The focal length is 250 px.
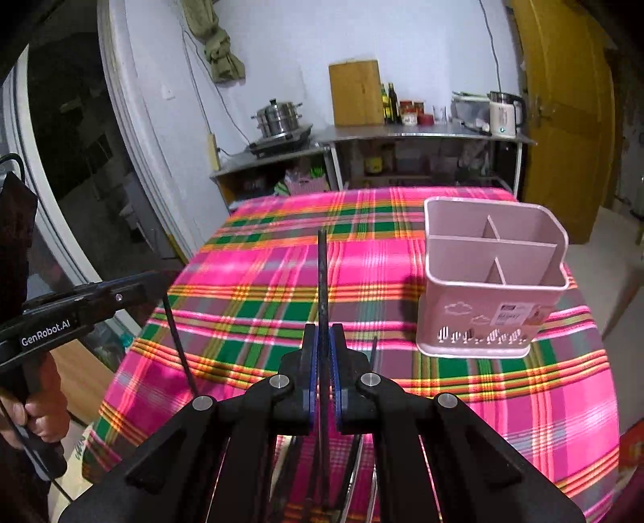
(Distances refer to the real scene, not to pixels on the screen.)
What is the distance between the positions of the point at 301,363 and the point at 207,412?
0.134ft

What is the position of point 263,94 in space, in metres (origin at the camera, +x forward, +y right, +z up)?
(1.359, -0.398, 1.216)

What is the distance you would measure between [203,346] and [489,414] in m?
0.376

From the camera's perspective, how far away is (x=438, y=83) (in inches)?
42.50

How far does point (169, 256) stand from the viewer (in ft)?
6.086

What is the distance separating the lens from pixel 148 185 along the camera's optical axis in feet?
3.498

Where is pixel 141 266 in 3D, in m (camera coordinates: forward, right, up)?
(2.010, -1.797, 0.036)

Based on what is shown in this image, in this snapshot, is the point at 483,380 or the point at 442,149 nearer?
the point at 483,380

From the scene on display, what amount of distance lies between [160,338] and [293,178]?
116.3 centimetres

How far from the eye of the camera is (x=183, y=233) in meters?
1.262

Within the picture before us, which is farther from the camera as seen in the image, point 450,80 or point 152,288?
point 450,80

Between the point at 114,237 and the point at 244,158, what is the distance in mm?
2180

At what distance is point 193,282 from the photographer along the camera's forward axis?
452 millimetres

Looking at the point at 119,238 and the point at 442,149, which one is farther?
the point at 119,238

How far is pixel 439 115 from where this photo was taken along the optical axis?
46.36 inches

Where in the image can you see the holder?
[491, 282]

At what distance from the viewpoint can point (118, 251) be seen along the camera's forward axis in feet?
7.378

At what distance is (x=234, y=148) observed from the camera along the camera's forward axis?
1.489 metres
